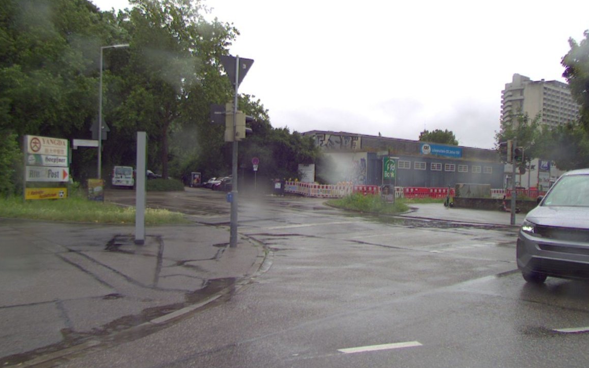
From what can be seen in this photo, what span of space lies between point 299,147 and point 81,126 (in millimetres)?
18688

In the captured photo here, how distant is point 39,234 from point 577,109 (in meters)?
29.3

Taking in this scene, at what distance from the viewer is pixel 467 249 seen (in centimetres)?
1198

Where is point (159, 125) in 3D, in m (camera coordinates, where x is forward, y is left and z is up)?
(43.76, 11.78, 4.94)

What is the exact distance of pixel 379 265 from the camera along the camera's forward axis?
31.3 ft

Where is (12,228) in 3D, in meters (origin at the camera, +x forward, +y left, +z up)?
(12.91, 7.36, -1.12)

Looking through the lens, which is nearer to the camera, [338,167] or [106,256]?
[106,256]

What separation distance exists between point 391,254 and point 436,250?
1.19m

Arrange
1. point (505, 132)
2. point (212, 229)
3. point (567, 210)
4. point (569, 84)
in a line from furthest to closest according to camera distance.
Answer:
point (505, 132) > point (569, 84) > point (212, 229) > point (567, 210)

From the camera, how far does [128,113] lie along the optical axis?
40.3m

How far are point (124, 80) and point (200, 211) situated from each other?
25860 mm

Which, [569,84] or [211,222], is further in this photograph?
[569,84]

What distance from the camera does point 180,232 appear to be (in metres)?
13.4

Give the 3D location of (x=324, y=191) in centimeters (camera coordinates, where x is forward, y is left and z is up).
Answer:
(4188, -245, -56)

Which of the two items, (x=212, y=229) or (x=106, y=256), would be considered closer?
(x=106, y=256)

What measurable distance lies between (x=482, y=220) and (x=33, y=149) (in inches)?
704

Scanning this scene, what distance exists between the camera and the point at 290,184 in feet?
149

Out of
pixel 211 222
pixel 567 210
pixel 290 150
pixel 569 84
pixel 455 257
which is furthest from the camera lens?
pixel 290 150

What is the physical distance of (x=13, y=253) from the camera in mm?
9044

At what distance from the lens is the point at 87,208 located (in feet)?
56.2

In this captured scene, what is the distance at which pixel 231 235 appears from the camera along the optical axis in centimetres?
1363

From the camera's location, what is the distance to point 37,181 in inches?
735

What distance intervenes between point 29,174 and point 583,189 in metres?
17.5
